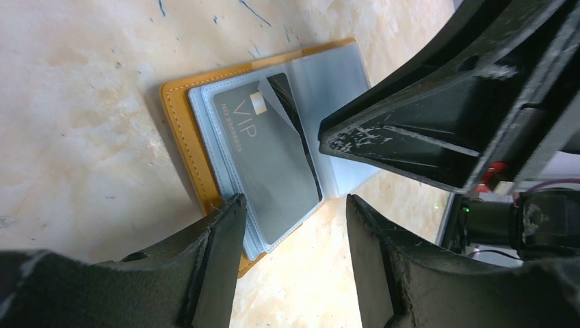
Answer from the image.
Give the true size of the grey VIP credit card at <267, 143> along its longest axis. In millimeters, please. 84
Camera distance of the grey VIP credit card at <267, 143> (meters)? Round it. 0.16
